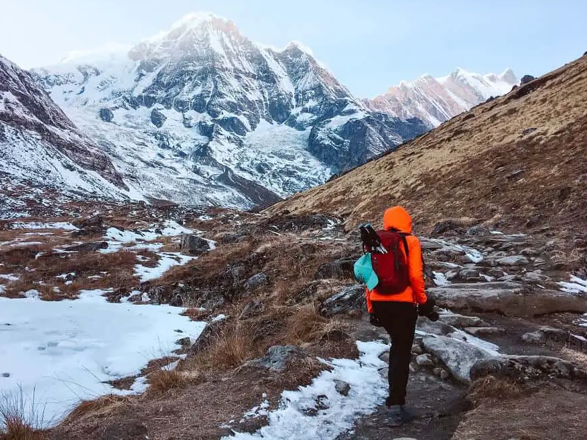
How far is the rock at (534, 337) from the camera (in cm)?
661.7
